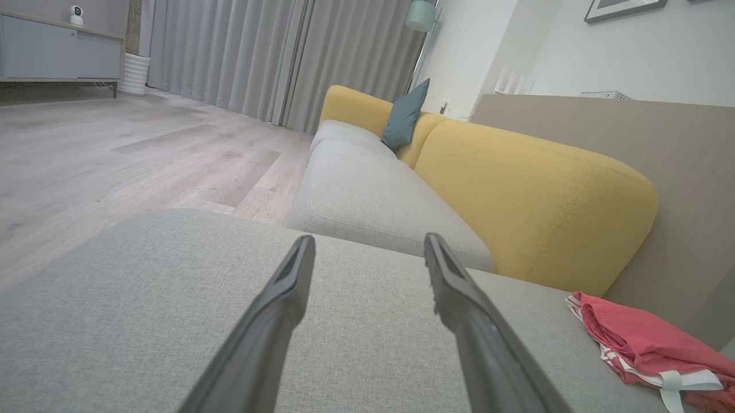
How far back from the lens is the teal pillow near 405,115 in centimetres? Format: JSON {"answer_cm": 189.9}
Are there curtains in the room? Yes, long grey ones.
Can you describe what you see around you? I'm in a bright living room, looking across a grey upholstered seat toward a sofa with yellow backrests and a teal pillow. A folded red and white cloth item lies to the right, and beyond the pale wood floor there are long grey curtains and a low cabinet. My two gripper fingers reach into the view from below.
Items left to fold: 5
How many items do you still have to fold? 5 items
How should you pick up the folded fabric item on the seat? Pinch the folded layers together and lift gently.
